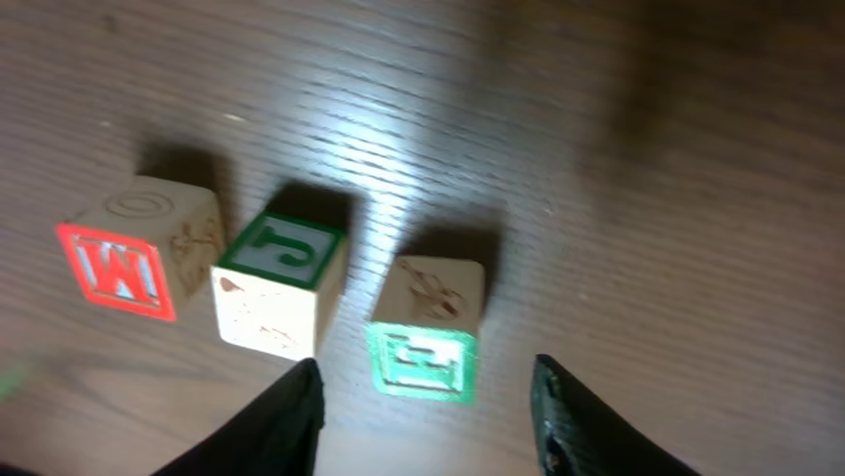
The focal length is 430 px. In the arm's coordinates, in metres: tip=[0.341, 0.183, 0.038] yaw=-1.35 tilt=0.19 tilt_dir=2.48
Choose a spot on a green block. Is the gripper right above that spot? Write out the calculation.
Green block: at (424, 357)
Going straight down, the gripper lands at: (431, 321)
Error right in the image ≈ -0.001 m
Error up in the image ≈ -0.010 m
Image right, in the arm's axes = (cos(yaw), sin(yaw)) = (cos(-1.35), sin(-1.35)) = (0.219, -0.976)
Image up, in the arm's axes = (-sin(yaw), cos(yaw)) = (0.976, 0.219)
Move = error right × image right + error up × image up = -0.001 × (0.219, -0.976) + (-0.010) × (0.976, 0.219) = (-0.010, -0.001) m
Target = tip + move = (0.341, 0.183) + (-0.010, -0.001) = (0.331, 0.182) m
Distance to move = √((-0.010)² + (-0.001)²) = 0.010 m
Lined up (within 0.02 m)? 0.010 < 0.02, so yes
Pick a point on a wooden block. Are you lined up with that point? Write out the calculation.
Wooden block: at (280, 271)
Going straight down, the gripper lands at: (431, 321)
Error right in the image ≈ -0.042 m
Error up in the image ≈ 0.010 m
Image right, in the arm's axes = (cos(yaw), sin(yaw)) = (cos(-1.35), sin(-1.35)) = (0.219, -0.976)
Image up, in the arm's axes = (-sin(yaw), cos(yaw)) = (0.976, 0.219)
Move = error right × image right + error up × image up = -0.042 × (0.219, -0.976) + 0.010 × (0.976, 0.219) = (0.001, 0.043) m
Target = tip + move = (0.341, 0.183) + (0.001, 0.043) = (0.342, 0.226) m
Distance to move = √(0.001² + 0.043²) = 0.043 m
Lined up (within 0.02 m)? 0.043 ≥ 0.02, so no
